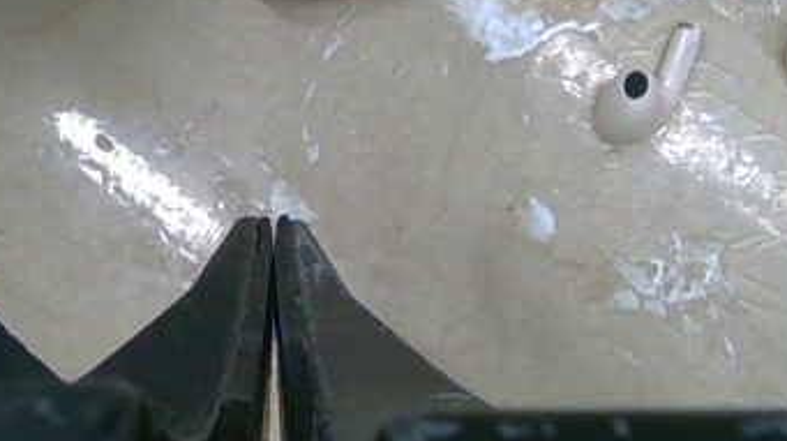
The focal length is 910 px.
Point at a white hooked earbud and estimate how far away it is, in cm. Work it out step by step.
Pixel: (635, 102)
Opposite edges: (597, 133), (696, 57)
Apparent size = √((696 - 597)² + (133 - 57)²) = 125 px
Physical size ≈ 2.8 cm
Distance from the camera = focal length × physical size / apparent size = 910 × 2.8 / 125 = 20.4 cm
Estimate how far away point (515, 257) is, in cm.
21.4
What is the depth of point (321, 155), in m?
0.226
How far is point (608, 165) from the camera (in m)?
0.211
